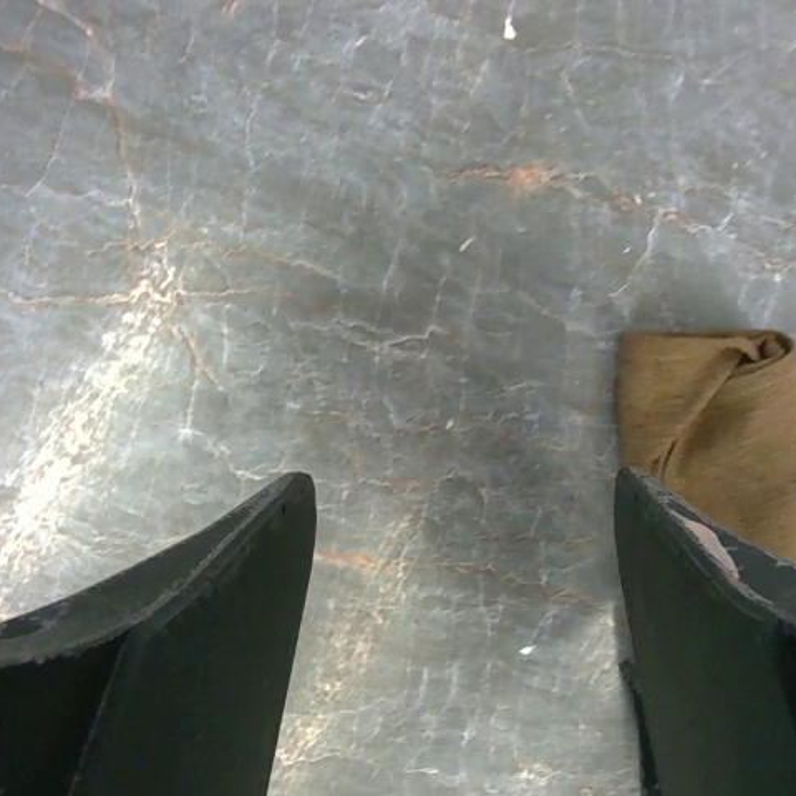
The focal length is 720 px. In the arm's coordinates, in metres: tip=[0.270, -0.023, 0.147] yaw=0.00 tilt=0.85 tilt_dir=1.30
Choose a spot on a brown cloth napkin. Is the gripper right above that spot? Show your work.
Brown cloth napkin: at (705, 382)
Where the gripper would land: (362, 425)
Gap right in the image ~ 0.141 m
Gap up in the image ~ 0.015 m
Image right, in the arm's axes = (cos(yaw), sin(yaw)) = (cos(0.00), sin(0.00)) = (1.000, 0.000)
Image up, in the arm's axes = (-sin(yaw), cos(yaw)) = (0.000, 1.000)
Move = gap right * image right + gap up * image up = 0.141 * (1.000, 0.000) + 0.015 * (0.000, 1.000) = (0.141, 0.015) m
New position = tip + move = (0.270, -0.023) + (0.141, 0.015) = (0.411, -0.008) m
Length of the move = sqrt(0.141**2 + 0.015**2) = 0.142 m
Lined up (within 0.02 m)? 0.142 >= 0.02, so no
